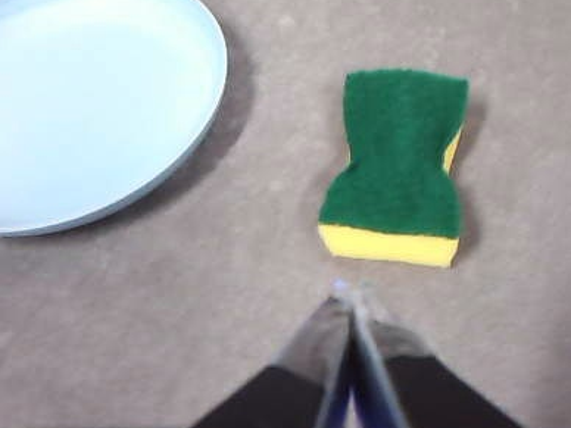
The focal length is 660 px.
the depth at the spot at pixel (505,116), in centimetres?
37.0 centimetres
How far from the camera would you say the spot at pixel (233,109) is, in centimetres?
40.3 centimetres
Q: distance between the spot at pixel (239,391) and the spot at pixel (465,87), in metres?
0.286 metres
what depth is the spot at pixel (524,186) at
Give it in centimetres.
34.4 centimetres
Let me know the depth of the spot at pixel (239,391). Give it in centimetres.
9.3 centimetres
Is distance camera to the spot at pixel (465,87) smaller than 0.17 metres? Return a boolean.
false
